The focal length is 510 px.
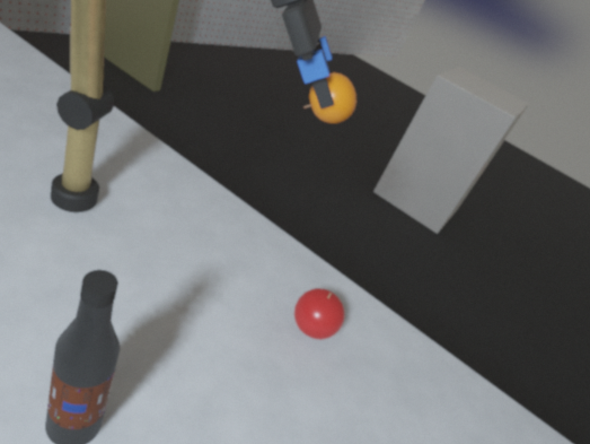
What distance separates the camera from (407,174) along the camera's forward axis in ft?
9.551

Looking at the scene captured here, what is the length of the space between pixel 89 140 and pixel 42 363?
0.330 m

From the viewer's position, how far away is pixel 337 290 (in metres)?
0.903

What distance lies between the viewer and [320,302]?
759 mm

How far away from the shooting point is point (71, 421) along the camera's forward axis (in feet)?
1.693

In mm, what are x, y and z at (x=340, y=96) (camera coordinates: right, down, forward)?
(56, -154, 622)

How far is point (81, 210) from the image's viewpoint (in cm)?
81.9

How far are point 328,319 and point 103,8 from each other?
530 millimetres

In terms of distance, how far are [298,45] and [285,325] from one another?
1.411 ft

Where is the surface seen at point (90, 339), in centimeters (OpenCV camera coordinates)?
(-18.6, 10.7, 45.9)

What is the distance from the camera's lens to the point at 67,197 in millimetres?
795

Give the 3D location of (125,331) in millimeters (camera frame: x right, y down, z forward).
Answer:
(-229, 148, 684)

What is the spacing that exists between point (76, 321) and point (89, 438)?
0.583 feet

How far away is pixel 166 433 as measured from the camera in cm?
59.9

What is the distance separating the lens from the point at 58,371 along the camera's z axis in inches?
18.79

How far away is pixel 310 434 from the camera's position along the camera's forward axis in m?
0.667
